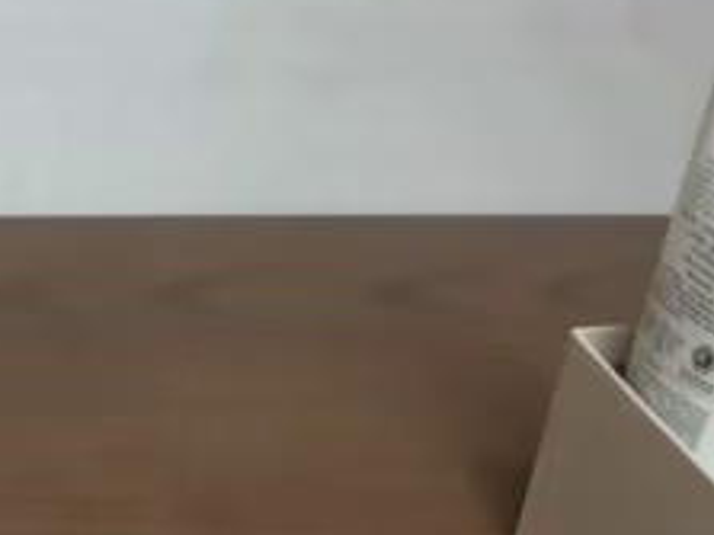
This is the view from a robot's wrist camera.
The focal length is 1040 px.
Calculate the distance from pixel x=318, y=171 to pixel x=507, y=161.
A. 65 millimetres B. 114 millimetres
B
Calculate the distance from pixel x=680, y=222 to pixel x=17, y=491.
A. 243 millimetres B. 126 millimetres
A
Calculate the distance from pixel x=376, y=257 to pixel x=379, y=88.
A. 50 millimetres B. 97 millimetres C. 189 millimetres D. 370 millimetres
B
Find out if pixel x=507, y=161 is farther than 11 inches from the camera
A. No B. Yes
B
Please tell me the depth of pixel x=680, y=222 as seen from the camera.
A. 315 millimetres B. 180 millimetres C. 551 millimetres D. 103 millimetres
A
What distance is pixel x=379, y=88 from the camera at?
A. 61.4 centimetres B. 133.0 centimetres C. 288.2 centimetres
A
